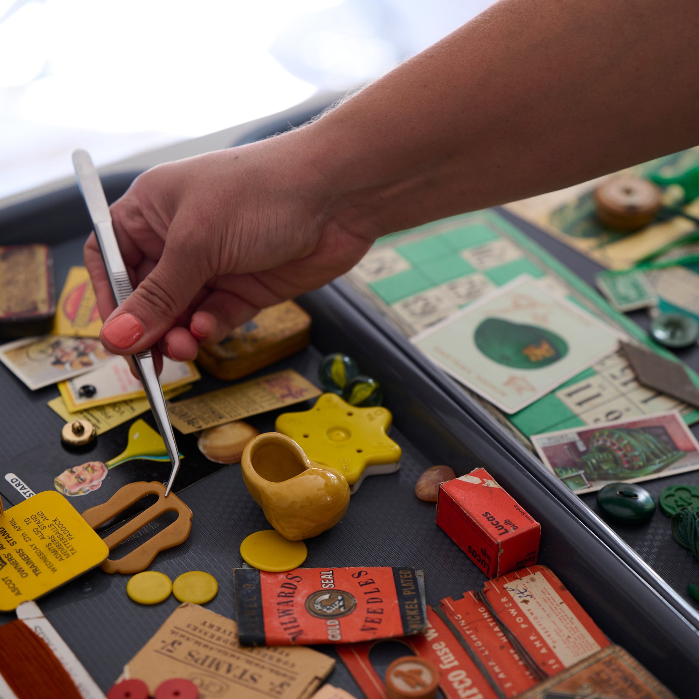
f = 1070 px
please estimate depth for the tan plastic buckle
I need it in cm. Around 36.8 centimeters.
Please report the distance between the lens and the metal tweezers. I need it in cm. Close to 41.3 centimeters.
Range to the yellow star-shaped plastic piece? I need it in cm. About 40.1 centimeters.
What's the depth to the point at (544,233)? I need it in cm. Approximately 55.3 centimeters.
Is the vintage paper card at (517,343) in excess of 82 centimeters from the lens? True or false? false
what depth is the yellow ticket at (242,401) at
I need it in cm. 41.9 centimeters, roughly.
